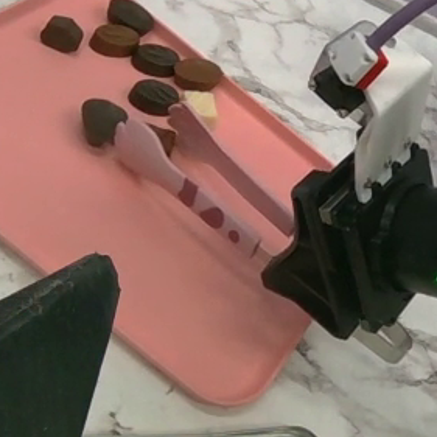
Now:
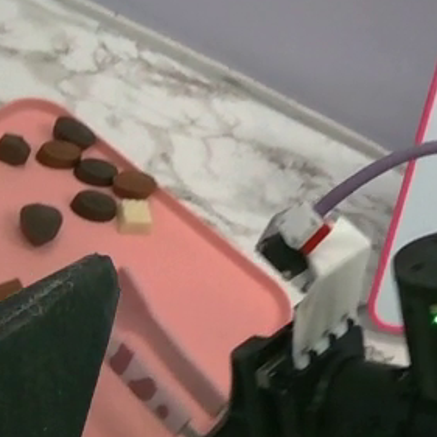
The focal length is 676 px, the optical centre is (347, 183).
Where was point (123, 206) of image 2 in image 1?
[186, 97]
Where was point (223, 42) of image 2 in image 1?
out of view
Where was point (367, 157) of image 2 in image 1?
out of view
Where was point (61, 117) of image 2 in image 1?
out of view
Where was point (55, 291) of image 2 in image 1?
on the gripper
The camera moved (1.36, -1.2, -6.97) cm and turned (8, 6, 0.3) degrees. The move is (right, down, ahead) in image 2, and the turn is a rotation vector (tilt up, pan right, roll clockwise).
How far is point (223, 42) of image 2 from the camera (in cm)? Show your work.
Same point in image 1: out of view, so can't triangulate
Estimated depth ≈ 79.2 cm
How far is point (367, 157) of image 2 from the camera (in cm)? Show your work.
Same point in image 1: out of view, so can't triangulate
Estimated depth ≈ 84.7 cm
